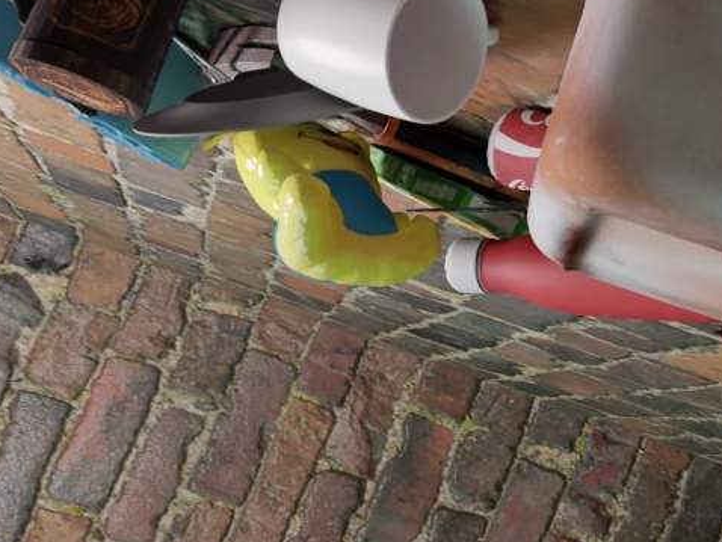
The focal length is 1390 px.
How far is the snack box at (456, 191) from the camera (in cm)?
115.5
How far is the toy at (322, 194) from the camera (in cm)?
104.3
